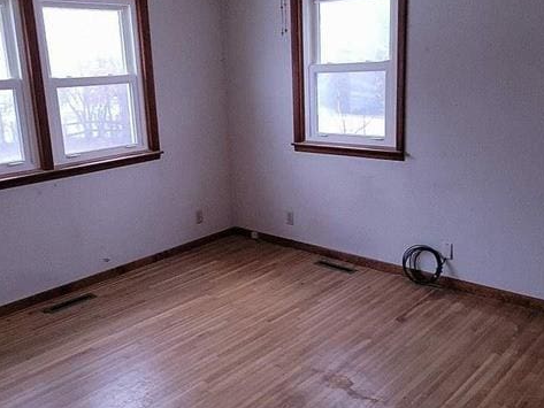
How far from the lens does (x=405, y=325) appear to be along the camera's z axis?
11.1 feet

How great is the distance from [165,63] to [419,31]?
1929 millimetres

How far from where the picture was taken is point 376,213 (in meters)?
4.17

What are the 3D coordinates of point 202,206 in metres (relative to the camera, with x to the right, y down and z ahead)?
(-0.60, 0.02, 4.93)

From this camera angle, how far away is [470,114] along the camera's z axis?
3547mm

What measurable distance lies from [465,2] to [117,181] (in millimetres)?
2650

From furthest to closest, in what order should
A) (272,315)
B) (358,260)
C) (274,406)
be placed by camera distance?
(358,260), (272,315), (274,406)

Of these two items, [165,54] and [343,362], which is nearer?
[343,362]

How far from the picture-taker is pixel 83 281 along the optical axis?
411 centimetres

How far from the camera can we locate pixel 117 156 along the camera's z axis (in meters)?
4.21

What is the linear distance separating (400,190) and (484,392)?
5.35 feet

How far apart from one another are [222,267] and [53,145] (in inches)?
60.5

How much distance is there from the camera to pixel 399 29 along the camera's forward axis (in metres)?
3.73

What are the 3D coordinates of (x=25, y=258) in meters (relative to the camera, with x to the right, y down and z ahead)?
(-1.65, 0.36, 3.76)

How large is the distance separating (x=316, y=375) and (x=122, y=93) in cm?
255

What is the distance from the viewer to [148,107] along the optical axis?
14.3 feet

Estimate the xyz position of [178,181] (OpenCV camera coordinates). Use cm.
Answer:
(-77, -19, 468)

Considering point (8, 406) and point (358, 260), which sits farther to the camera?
point (358, 260)

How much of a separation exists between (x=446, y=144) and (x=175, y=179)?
215 centimetres

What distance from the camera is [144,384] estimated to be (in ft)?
9.35

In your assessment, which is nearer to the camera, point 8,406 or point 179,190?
point 8,406

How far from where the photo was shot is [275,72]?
4.54m

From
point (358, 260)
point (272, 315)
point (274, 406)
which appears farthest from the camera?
point (358, 260)
